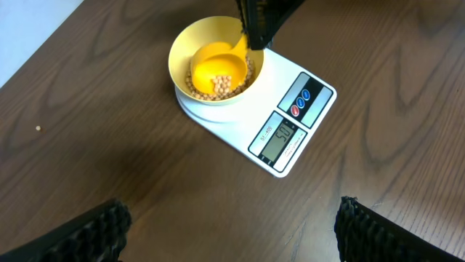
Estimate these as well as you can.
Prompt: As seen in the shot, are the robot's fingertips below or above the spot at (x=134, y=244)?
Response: Above.

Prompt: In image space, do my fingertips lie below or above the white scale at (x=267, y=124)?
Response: Below.

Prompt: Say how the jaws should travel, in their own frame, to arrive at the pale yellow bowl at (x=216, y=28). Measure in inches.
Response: left: 0.9, then up: 2.3, then forward: 10.7

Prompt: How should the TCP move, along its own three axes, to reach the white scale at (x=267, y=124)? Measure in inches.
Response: right: 1.7, then down: 2.4, then forward: 8.7

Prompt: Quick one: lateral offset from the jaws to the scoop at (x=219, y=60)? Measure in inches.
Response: left: 0.7

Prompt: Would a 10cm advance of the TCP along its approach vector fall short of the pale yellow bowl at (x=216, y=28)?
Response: Yes.

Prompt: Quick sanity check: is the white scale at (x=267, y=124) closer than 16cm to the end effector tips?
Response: No.

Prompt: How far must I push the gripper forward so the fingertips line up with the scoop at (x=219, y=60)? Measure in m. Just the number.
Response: 0.197

